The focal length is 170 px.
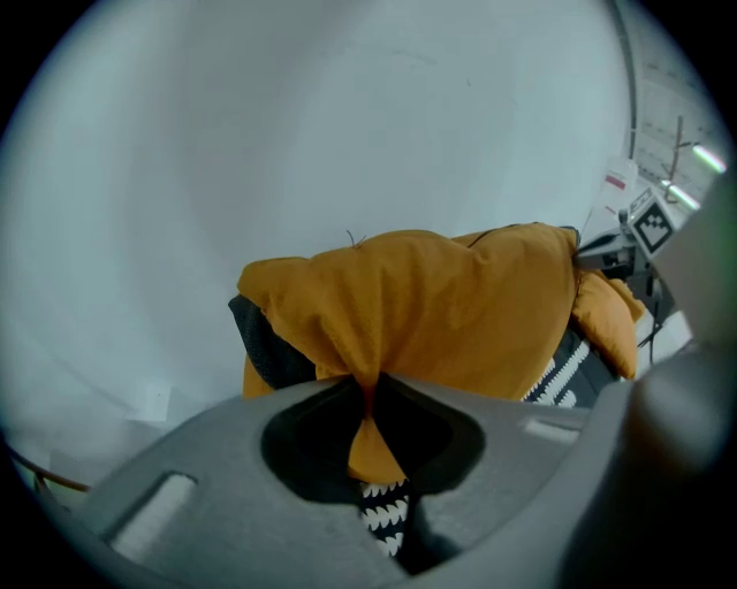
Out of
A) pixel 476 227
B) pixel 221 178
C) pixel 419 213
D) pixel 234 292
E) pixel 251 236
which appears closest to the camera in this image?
pixel 221 178

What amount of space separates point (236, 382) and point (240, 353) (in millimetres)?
78

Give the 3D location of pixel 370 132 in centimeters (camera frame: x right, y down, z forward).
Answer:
(0.3, -19.4, 16.9)

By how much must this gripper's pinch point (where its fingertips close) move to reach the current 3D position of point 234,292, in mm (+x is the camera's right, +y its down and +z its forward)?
(-215, -51, 121)

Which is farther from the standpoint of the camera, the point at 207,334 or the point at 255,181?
the point at 207,334

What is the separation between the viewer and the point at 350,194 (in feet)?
0.703

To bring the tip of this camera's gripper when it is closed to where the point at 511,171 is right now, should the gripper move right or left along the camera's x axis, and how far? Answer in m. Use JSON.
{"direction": "right", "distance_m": 0.309}

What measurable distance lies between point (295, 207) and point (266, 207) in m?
0.036

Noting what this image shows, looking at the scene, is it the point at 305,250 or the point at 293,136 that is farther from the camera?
the point at 305,250

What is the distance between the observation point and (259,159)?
0.482ft

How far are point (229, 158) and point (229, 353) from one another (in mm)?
327

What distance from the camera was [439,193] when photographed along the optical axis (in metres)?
0.258

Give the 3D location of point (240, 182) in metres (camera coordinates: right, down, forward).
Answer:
(-0.146, -0.125, 0.153)

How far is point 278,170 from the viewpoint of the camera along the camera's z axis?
0.536 ft

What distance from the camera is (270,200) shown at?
18.1 centimetres

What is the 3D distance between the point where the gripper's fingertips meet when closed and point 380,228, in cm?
21.7

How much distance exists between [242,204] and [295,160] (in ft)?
0.268

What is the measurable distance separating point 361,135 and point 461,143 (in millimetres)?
169

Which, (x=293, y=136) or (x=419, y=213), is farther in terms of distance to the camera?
(x=419, y=213)

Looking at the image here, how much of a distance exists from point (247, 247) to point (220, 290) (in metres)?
0.086

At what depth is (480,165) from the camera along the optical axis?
24.3 centimetres

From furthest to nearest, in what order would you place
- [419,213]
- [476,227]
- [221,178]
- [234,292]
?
[476,227] > [419,213] > [234,292] > [221,178]

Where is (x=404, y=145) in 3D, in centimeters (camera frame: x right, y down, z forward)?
(5.0, -19.7, 19.1)

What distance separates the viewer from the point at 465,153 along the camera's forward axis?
0.727ft

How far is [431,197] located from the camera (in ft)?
0.844

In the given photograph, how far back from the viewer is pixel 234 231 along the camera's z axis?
18.4cm
